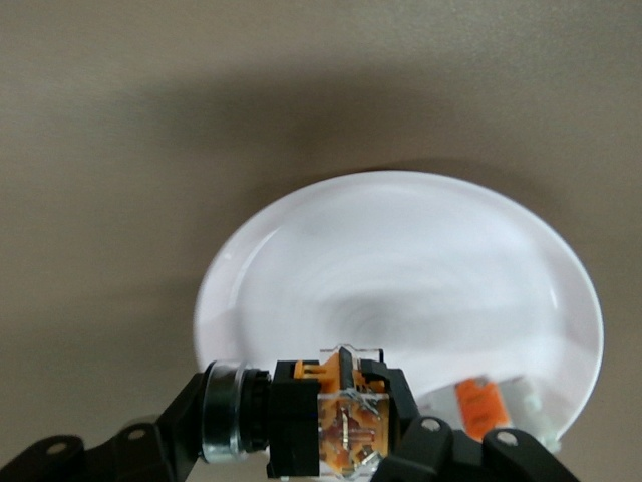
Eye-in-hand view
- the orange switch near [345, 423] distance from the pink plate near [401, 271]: 7 centimetres.
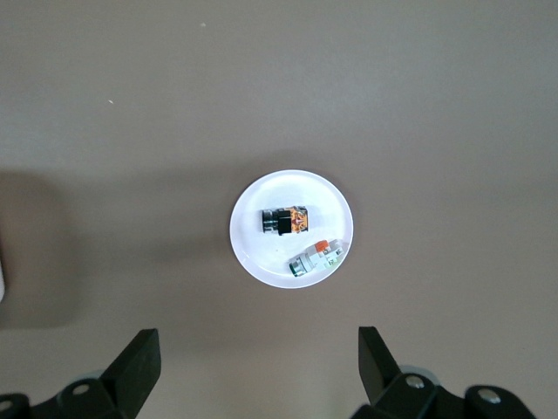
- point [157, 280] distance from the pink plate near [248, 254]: 15 centimetres.
